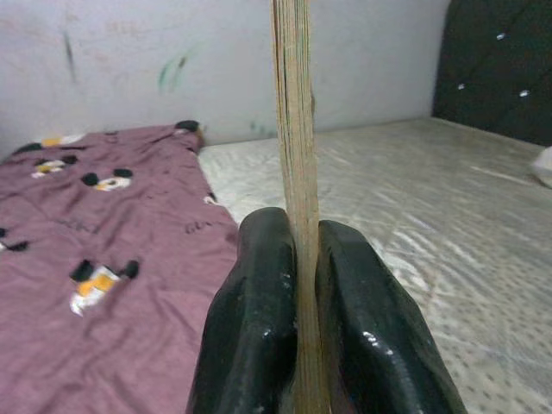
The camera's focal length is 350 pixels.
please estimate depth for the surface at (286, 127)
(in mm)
95 mm
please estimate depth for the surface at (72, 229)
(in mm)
750 mm
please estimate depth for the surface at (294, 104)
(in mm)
92 mm
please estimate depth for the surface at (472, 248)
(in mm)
661 mm
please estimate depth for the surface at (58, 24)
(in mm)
1073 mm
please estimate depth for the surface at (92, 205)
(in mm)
843 mm
